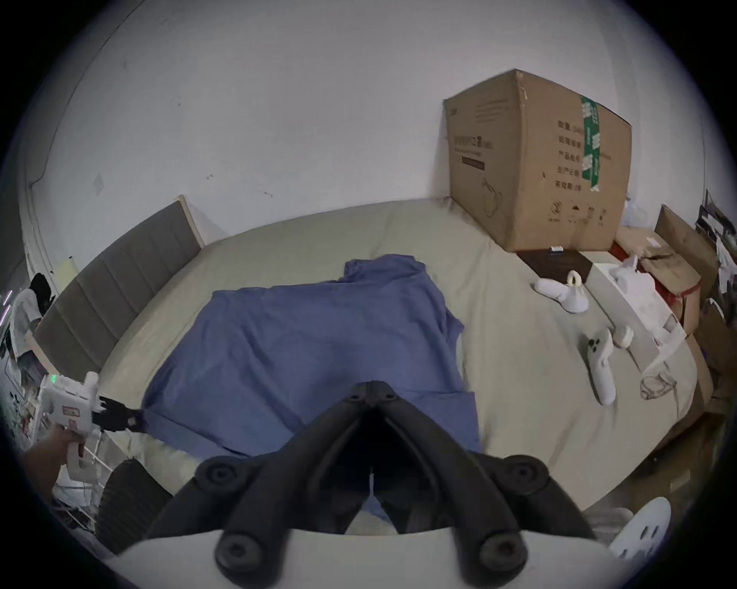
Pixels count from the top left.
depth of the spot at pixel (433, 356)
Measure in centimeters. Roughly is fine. 31 centimeters
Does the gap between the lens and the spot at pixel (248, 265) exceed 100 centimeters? Nope
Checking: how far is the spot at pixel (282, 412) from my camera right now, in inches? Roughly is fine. 11 inches
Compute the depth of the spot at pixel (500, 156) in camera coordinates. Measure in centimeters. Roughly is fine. 45 centimeters
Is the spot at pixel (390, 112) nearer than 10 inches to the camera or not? Nope
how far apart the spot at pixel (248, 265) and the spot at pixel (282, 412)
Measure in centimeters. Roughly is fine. 59 centimeters
